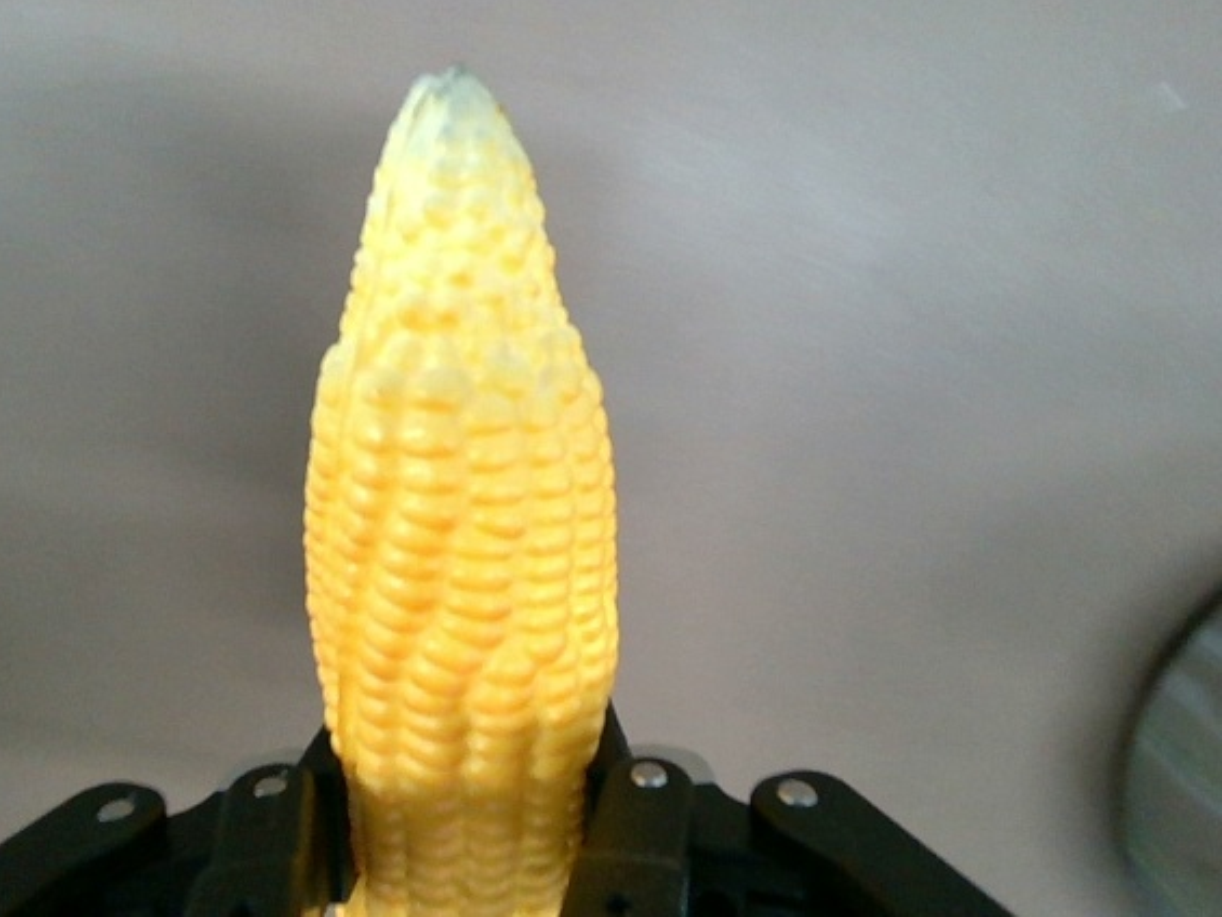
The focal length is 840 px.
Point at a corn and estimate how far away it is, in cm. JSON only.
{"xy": [459, 500], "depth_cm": 9.9}
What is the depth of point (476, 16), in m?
0.273
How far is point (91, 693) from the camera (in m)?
0.342
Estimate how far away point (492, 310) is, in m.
0.100
